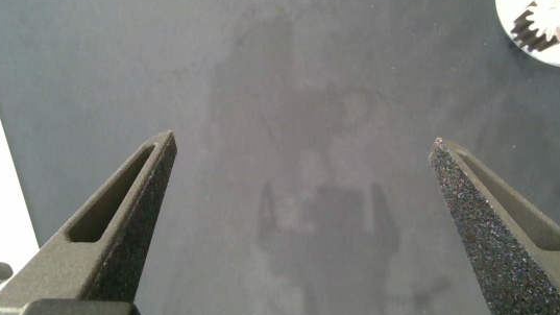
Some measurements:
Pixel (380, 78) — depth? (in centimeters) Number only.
32.7
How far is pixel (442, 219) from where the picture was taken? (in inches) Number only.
12.4
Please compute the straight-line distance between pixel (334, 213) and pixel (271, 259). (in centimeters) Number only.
7.6
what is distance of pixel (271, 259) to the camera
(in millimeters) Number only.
333
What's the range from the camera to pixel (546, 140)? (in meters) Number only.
0.307
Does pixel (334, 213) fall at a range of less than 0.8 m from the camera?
Yep
